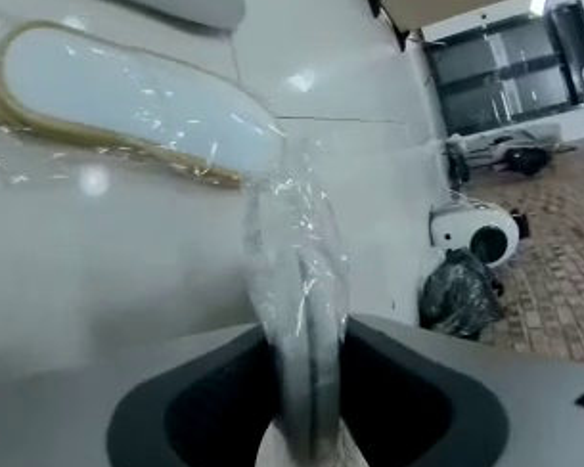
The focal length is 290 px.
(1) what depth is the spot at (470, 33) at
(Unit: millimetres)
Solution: 3564 millimetres or so.
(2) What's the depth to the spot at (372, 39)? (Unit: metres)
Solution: 0.893 metres, roughly.
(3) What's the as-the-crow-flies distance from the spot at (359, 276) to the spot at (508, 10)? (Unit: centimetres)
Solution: The distance is about 553.6 centimetres.
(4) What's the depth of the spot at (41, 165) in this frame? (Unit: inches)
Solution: I'd say 5.2 inches.
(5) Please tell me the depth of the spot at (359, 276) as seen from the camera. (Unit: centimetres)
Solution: Somewhere near 52.2 centimetres.
